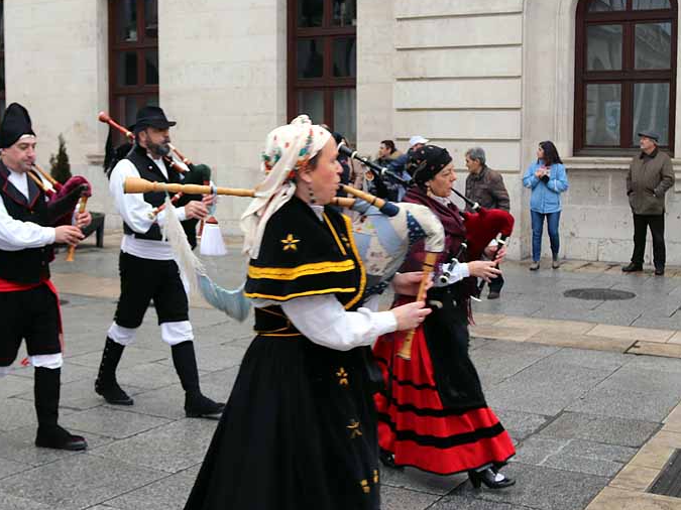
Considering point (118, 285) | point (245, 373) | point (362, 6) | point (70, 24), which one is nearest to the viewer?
point (245, 373)

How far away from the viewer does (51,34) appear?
19.1 metres

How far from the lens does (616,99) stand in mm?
14498

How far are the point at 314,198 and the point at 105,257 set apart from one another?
12261 mm

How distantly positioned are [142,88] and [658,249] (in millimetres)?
9527

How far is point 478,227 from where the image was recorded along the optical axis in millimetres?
5409

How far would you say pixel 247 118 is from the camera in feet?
55.8

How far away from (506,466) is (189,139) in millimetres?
12728

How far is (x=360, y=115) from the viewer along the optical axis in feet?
52.2

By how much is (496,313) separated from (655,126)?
5.25m

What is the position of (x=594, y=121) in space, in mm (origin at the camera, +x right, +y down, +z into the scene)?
(3555, -1873, 14711)

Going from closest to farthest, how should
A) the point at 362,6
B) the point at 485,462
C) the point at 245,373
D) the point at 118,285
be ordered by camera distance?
1. the point at 245,373
2. the point at 485,462
3. the point at 118,285
4. the point at 362,6

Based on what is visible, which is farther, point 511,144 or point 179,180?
point 511,144

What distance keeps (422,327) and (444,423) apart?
19.6 inches

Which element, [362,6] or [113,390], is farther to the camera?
[362,6]

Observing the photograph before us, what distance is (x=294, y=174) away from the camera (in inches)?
138

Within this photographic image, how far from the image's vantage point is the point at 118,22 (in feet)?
61.5

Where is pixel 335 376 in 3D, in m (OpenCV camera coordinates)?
(-0.02, 0.42, 3.59)

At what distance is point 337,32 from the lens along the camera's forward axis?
1646 cm

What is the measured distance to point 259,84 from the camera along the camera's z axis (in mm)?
16799

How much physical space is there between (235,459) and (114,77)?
1624 cm

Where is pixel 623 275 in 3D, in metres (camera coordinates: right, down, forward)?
(3.59, 0.26, 13.35)

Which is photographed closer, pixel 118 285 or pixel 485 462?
pixel 485 462
